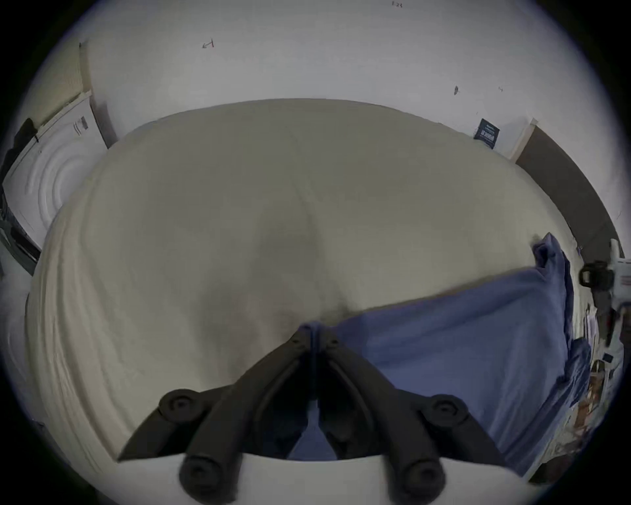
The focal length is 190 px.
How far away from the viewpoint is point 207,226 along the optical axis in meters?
0.16

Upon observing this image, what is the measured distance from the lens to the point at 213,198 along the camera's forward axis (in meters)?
0.18

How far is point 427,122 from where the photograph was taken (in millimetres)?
493

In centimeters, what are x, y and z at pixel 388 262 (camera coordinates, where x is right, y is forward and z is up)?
(6.3, 15.3, -0.8)

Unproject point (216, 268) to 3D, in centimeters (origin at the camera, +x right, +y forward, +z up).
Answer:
(-8.1, 13.9, -1.2)

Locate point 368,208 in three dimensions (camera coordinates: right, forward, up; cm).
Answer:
(5.4, 18.5, 4.6)

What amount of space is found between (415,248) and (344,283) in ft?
0.27

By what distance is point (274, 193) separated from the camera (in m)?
0.19

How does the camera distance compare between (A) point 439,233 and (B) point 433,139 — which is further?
(B) point 433,139

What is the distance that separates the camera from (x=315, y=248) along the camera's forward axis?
15.5 centimetres

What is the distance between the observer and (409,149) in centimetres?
29.3

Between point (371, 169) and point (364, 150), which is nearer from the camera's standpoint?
point (371, 169)

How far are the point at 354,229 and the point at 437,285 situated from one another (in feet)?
0.31

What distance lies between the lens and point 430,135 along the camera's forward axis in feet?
1.24

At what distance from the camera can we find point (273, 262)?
0.14m

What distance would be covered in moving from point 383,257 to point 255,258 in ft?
0.35

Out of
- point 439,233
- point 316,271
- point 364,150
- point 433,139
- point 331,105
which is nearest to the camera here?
point 316,271

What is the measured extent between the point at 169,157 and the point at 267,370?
381 mm

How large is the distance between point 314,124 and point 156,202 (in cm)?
31.7

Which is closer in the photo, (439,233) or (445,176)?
(439,233)

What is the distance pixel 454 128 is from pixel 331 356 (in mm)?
1036

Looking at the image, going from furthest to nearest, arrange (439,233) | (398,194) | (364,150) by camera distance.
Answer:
(364,150)
(398,194)
(439,233)

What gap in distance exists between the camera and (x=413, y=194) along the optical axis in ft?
0.68
